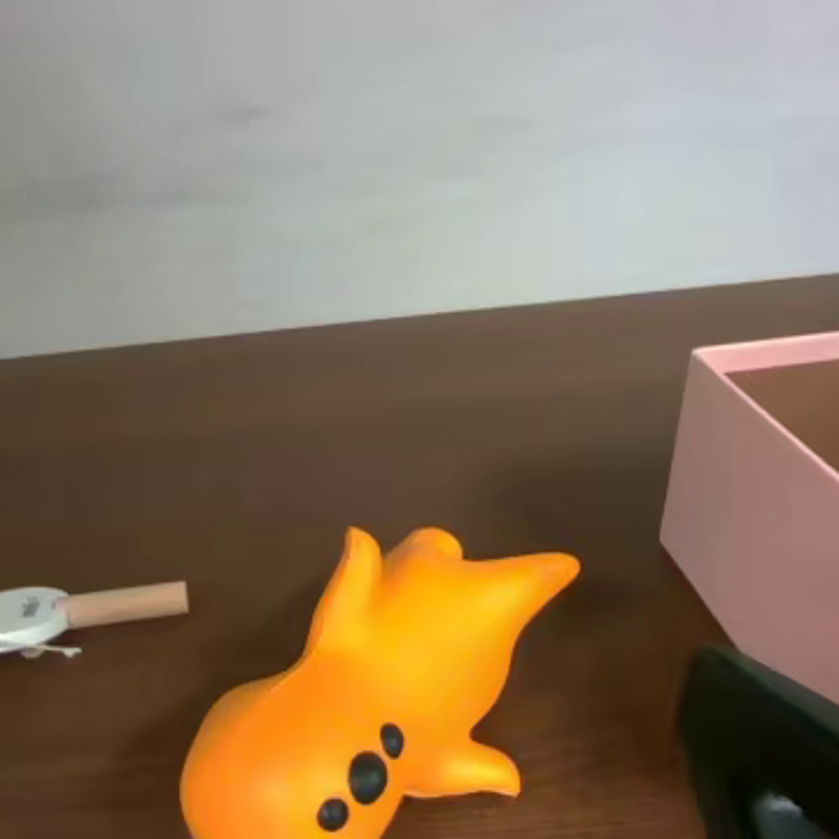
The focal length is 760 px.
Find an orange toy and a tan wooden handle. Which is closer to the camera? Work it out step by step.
Orange toy: pixel (332, 737), depth ≈ 21.4 cm
Tan wooden handle: pixel (145, 602), depth ≈ 34.1 cm
Compare the depths: 21.4 < 34.1
Closer: orange toy
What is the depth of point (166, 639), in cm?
33.6
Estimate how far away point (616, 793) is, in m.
0.26
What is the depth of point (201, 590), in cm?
36.2
